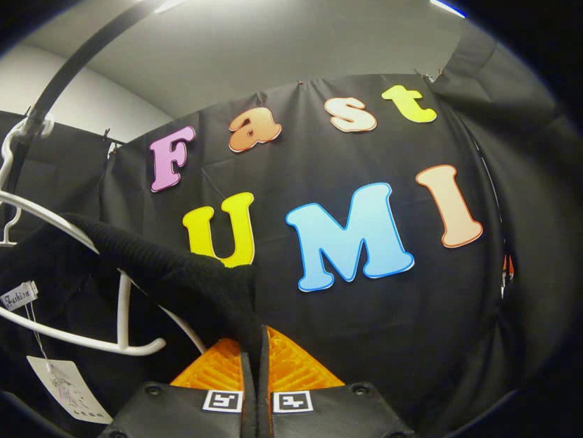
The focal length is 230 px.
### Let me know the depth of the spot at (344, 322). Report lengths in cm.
58.0 centimetres

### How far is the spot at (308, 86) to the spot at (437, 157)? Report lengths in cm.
64.9 centimetres

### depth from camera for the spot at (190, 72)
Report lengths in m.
1.614 metres

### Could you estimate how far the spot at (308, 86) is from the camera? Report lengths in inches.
34.3 inches

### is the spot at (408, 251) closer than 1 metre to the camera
Yes

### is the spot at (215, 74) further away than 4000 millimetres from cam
No

